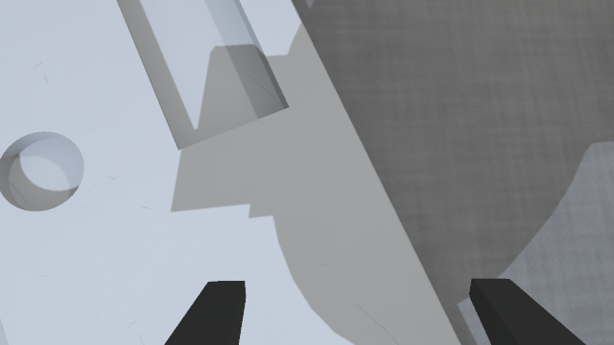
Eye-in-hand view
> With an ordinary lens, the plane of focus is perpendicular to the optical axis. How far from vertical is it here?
75°
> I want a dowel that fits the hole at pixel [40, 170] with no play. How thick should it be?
0.02 meters
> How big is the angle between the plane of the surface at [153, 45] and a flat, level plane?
0°
